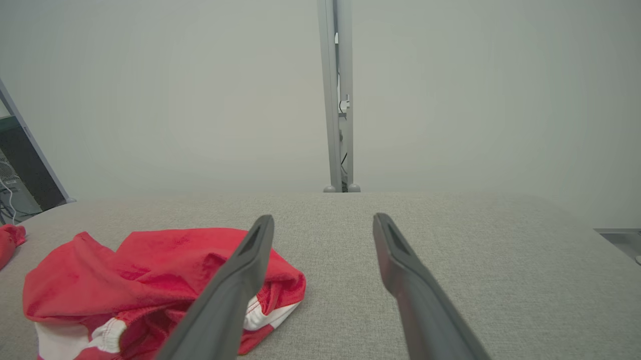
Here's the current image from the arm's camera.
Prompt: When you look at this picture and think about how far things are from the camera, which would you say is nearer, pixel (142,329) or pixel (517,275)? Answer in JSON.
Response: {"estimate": "pixel (142,329)"}

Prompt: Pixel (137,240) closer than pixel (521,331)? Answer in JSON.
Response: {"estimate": false}

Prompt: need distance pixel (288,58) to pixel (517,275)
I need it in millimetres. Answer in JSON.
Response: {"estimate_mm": 647}

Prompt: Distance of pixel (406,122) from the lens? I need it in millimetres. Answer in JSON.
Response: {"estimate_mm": 671}

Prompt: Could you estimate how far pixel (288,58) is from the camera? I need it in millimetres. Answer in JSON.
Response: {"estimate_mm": 626}

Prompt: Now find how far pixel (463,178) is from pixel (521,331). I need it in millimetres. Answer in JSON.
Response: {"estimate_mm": 599}

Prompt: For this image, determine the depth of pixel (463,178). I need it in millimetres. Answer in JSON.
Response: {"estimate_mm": 720}

